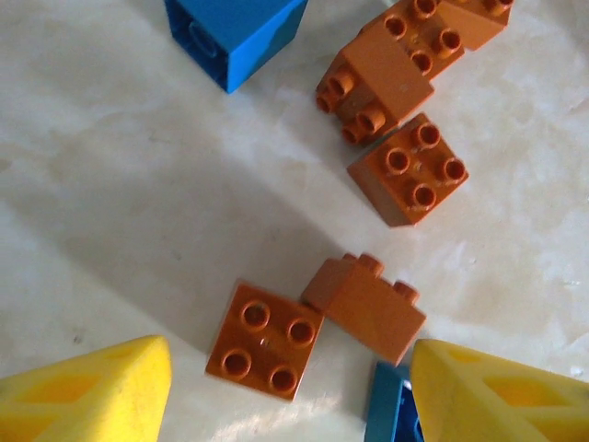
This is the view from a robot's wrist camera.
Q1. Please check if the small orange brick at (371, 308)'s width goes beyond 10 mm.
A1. yes

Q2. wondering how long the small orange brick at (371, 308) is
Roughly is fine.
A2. about 42 mm

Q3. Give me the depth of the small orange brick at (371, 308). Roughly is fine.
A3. about 115 mm

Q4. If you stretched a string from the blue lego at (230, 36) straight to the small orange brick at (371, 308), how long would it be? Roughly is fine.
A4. about 96 mm

